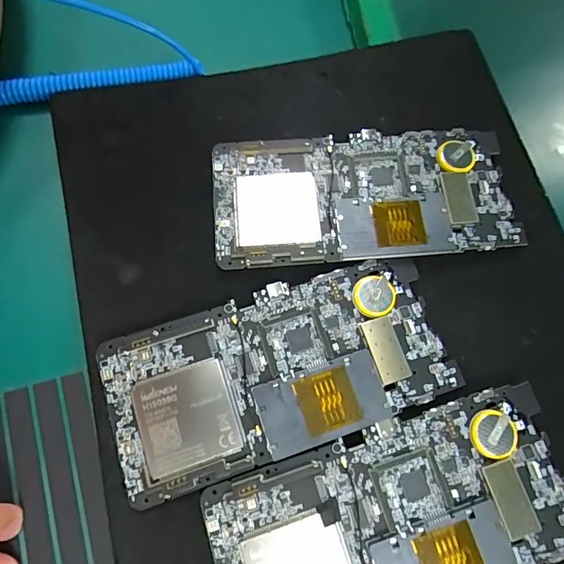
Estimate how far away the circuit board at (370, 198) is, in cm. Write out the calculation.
Opposite edges: (214, 208), (502, 186)
Actual span ≈ 15.0 cm
Span in the image = √((502 − 214)² + (208 − 186)²) = 289 px
Focal length ≈ 410 px
Distance from the camera = focal length × actual span ÷ span in the image = 410 × 15.0 ÷ 289 = 21.3 cm
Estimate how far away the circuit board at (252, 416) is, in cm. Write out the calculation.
Opposite edges: (111, 430), (423, 316)
Actual span ≈ 15.3 cm
Span in the image = √((423 − 111)² + (430 − 316)²) = 332 px
Distance from the camera = focal length × actual span ÷ span in the image = 410 × 15.3 ÷ 332 = 18.9 cm
